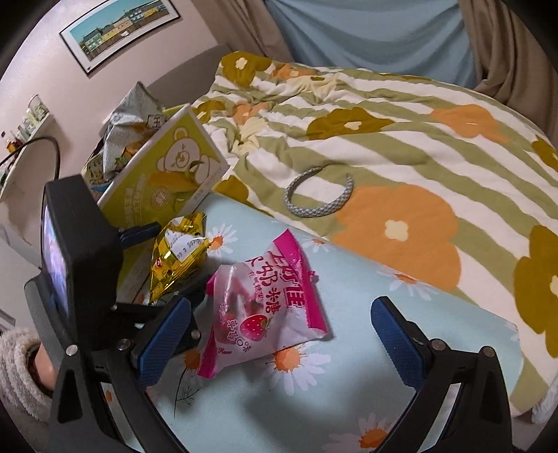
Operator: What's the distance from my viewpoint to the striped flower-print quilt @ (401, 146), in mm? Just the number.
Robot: 418
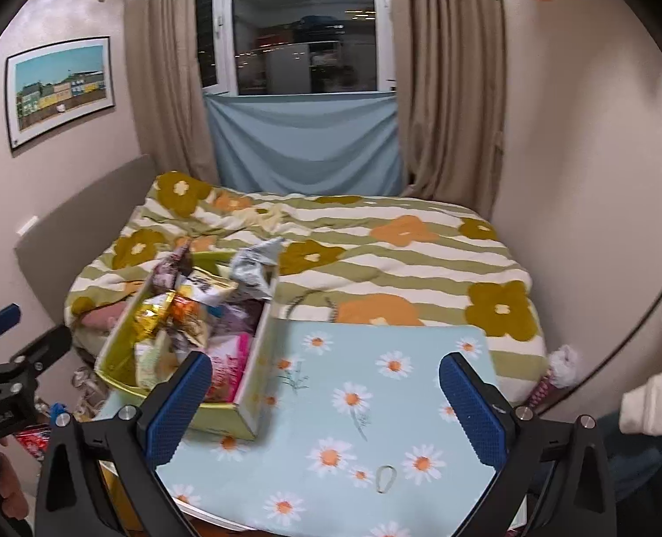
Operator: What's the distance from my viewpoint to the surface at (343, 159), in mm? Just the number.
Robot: 1562
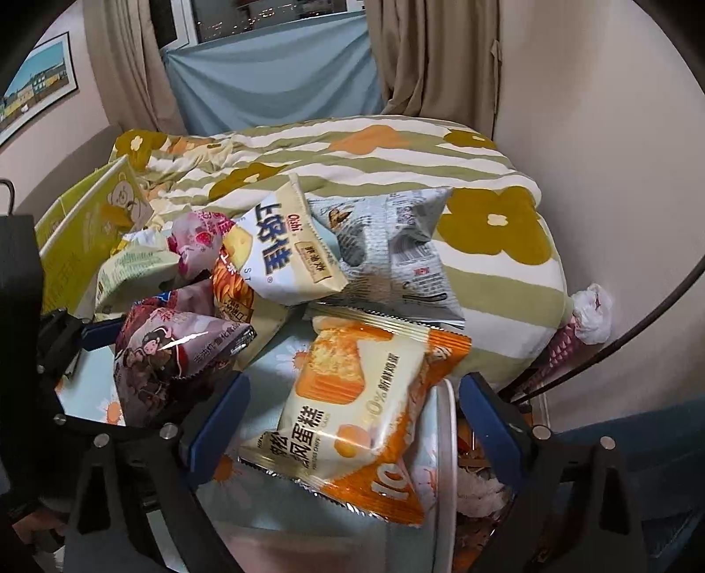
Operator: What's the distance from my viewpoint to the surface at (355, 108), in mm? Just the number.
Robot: 1203
